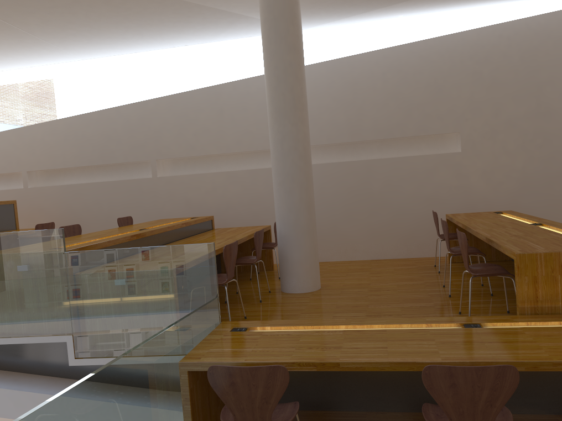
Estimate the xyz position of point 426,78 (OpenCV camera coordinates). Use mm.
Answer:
(1926, -1750, 6481)

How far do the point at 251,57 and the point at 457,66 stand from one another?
2807mm

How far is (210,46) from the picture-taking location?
7147 millimetres

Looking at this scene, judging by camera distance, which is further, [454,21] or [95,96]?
[95,96]

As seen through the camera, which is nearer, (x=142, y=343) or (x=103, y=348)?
(x=142, y=343)

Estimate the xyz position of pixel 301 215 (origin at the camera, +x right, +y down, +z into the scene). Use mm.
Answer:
(213, 54, 5026)

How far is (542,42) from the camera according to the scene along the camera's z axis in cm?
619

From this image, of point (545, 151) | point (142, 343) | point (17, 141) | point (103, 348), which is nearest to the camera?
point (142, 343)

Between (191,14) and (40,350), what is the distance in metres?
4.23

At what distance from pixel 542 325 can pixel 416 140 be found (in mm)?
4282

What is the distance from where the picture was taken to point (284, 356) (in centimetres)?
259

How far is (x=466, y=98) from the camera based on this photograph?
6.40 metres

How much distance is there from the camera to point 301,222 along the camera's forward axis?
198 inches

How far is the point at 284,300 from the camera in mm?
4807

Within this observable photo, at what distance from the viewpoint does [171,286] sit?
340cm

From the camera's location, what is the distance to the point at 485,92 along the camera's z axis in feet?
20.8

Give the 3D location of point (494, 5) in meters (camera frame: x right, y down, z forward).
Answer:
(2.77, -2.66, 6.37)

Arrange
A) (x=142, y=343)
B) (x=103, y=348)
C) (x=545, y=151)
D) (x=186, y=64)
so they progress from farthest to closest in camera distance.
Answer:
(x=186, y=64)
(x=545, y=151)
(x=103, y=348)
(x=142, y=343)

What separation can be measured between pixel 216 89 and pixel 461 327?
17.1 feet

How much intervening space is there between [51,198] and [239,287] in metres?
3.90

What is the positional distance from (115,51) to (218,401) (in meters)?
5.77

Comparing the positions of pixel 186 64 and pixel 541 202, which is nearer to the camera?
pixel 541 202

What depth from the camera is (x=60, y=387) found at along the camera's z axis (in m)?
3.64
